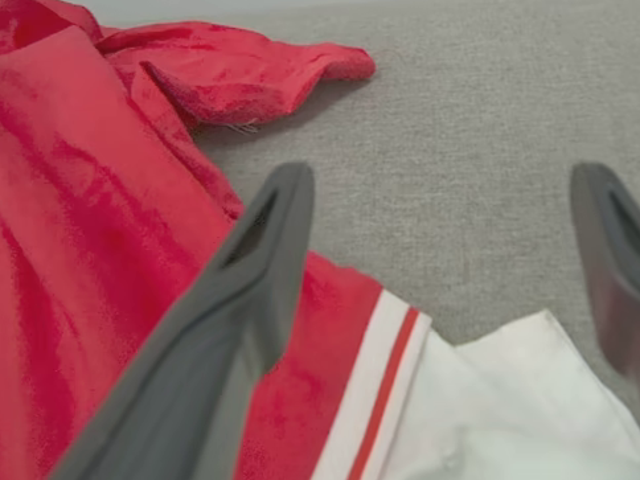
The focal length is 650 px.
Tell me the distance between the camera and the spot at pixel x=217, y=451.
~75 mm
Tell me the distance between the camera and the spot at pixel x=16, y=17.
~412 mm
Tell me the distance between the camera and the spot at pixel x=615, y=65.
~286 mm
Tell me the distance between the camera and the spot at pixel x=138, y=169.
~256 mm
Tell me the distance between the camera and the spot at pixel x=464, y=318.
~210 mm
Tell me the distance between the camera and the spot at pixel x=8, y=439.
~218 mm
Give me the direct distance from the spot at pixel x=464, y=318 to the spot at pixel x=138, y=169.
~134 mm
